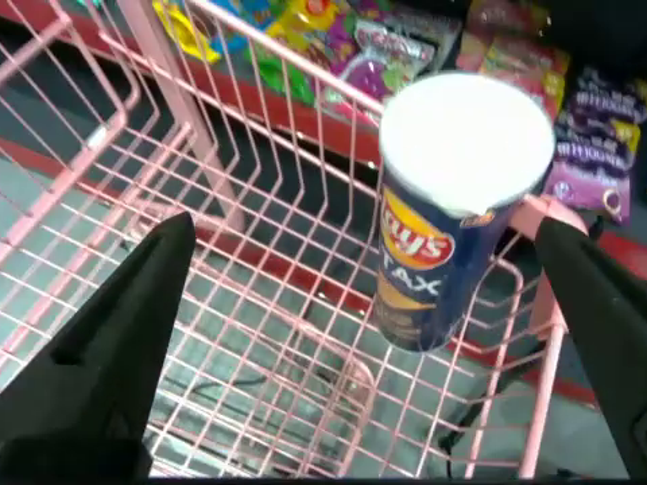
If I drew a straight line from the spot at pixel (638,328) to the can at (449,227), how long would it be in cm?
Somewhere around 9.8 cm.
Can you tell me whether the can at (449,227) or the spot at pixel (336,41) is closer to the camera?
The can at (449,227) is the nearer one.
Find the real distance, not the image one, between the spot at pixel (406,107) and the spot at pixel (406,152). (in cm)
~2.3 cm
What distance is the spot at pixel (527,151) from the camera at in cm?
Somewhere near 17.2 cm.
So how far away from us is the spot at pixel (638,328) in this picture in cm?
Roughly 8.2 cm from the viewpoint.
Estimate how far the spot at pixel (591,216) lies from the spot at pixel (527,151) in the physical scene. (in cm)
I'd say 41.5 cm.
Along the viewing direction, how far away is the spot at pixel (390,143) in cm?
About 17.5 cm from the camera.
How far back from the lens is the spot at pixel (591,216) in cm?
It's 51.2 cm away.
